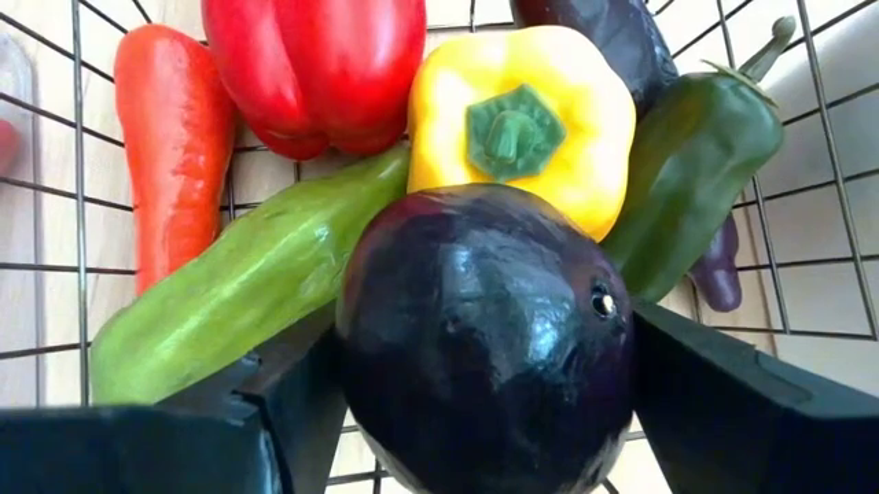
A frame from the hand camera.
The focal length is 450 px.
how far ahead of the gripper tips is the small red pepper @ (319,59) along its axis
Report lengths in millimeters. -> 48 millimeters.
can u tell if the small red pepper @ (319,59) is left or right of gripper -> Left.
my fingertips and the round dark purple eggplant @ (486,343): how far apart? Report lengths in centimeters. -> 4.0 centimeters.
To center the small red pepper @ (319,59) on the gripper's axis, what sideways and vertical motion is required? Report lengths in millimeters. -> Left: 46 millimeters, up: 62 millimeters.
